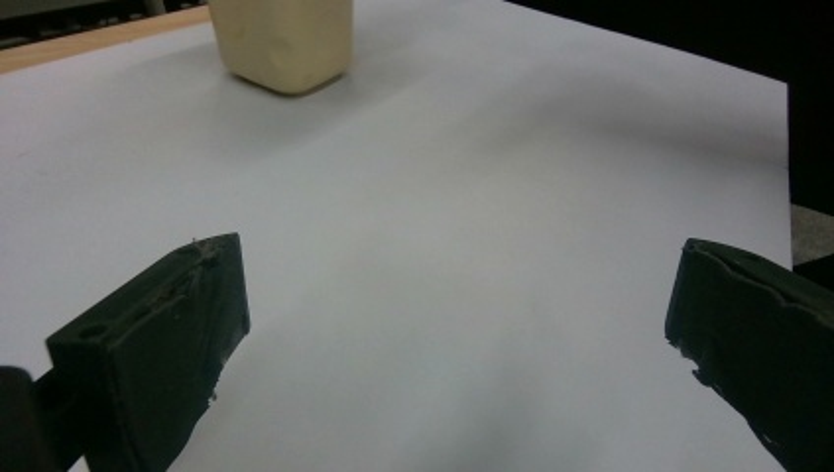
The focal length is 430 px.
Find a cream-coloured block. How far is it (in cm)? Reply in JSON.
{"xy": [286, 38], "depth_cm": 28.3}
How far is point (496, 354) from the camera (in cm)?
18.0
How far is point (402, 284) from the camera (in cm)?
20.2
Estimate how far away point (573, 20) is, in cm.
54.7
